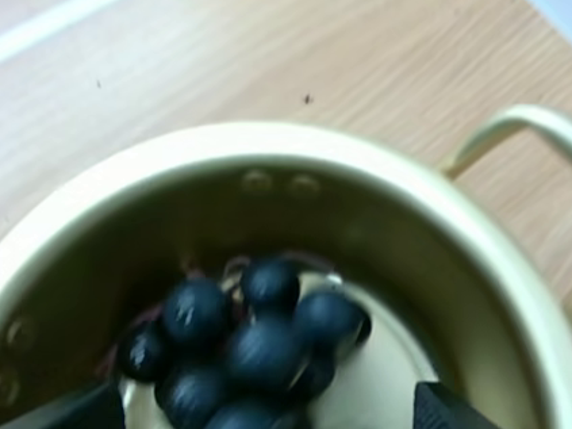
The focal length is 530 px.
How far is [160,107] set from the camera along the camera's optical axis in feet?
0.793

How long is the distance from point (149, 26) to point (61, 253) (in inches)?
5.84

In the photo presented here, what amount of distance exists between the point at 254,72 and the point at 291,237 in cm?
9.5

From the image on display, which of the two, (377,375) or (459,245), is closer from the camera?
(459,245)

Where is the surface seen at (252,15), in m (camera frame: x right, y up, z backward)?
(-0.015, 0.093, -0.257)

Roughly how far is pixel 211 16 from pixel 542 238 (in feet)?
0.591

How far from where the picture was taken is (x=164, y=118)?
0.240m

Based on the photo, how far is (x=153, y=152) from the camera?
15.1 cm

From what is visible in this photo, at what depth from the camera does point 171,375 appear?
15.8cm

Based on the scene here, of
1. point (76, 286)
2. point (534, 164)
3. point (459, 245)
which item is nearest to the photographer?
point (459, 245)

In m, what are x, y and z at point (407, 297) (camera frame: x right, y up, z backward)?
(0.043, -0.029, -0.179)

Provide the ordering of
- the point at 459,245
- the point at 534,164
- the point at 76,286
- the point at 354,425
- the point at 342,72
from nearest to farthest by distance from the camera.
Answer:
1. the point at 459,245
2. the point at 76,286
3. the point at 354,425
4. the point at 534,164
5. the point at 342,72

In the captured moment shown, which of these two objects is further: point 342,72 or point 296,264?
point 342,72

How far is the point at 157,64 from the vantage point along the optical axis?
250 mm

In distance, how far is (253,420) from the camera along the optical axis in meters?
0.130

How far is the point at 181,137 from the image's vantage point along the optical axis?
153mm

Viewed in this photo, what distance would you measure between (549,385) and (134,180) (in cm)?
12.0

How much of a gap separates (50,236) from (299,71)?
139 millimetres

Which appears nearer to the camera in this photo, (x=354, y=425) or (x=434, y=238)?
(x=434, y=238)

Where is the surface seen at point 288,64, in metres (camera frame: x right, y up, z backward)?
(0.002, 0.068, -0.245)

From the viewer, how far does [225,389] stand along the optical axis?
141 mm

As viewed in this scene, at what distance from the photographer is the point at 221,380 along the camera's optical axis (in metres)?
0.143

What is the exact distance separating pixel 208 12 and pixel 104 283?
150 mm
